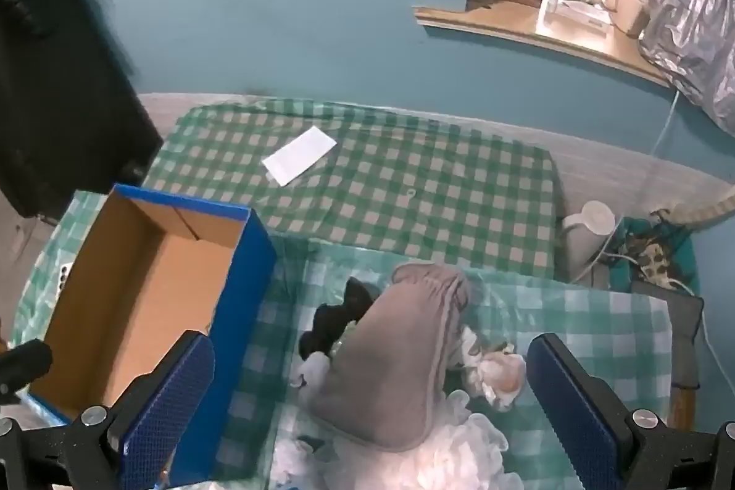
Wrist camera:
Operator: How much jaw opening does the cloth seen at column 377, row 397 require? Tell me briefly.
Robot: Somewhere near 92 mm.
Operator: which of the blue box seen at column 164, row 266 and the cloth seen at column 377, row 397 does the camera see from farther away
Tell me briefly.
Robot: Looks like the blue box.
